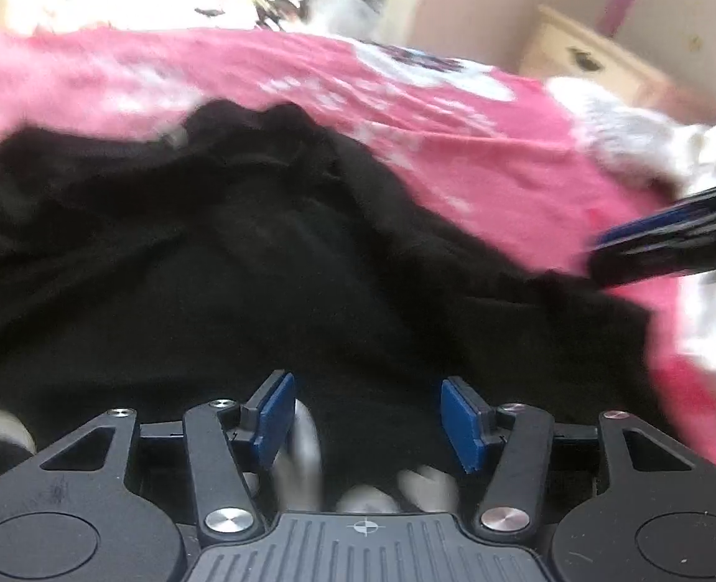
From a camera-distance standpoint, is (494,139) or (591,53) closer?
(494,139)

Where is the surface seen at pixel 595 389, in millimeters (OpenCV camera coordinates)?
(111, 47, 195)

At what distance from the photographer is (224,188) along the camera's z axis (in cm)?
22.7

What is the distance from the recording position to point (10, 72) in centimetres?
26.8

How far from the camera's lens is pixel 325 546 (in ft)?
0.20

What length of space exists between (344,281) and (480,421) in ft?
0.36

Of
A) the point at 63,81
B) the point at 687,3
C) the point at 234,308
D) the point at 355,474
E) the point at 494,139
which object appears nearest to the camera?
the point at 355,474

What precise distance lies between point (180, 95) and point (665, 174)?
0.45 meters

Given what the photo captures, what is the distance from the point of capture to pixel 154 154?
0.23m

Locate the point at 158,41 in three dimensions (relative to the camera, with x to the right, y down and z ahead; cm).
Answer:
(-18.0, -22.1, 34.5)

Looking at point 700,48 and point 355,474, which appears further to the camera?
point 700,48

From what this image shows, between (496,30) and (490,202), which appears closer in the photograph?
(490,202)

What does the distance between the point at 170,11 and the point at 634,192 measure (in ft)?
7.06

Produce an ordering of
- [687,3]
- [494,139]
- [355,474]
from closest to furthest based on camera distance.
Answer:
[355,474] < [494,139] < [687,3]

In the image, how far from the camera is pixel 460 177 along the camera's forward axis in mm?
308

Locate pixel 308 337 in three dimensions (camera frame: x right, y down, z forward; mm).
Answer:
(-19, 18, 181)

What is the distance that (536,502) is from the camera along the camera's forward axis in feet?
0.22

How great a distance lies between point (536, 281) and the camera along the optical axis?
0.760ft

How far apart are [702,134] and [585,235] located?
0.25m

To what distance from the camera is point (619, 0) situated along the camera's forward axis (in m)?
0.97

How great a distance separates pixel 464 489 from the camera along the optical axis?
14.9 cm

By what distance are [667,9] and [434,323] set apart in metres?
1.60

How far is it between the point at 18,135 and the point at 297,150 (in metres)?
0.17
